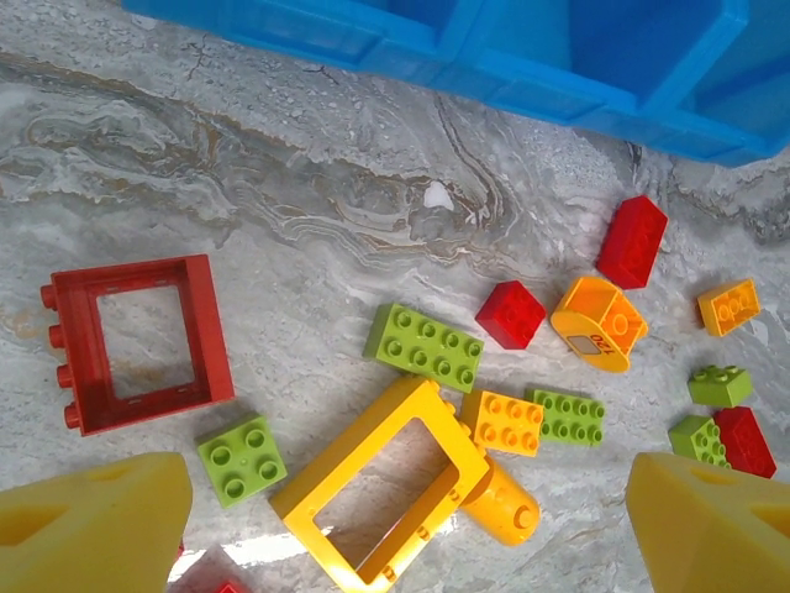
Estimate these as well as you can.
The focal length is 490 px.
### Suppose the small red cube brick located at 511,315 and the red square frame lego located at 72,295 trade spots. Would the small red cube brick located at 511,315 then be the one farther left in the image?
yes

### Which side of the image centre has room free of the red square frame lego located at 72,295, left or right?
right

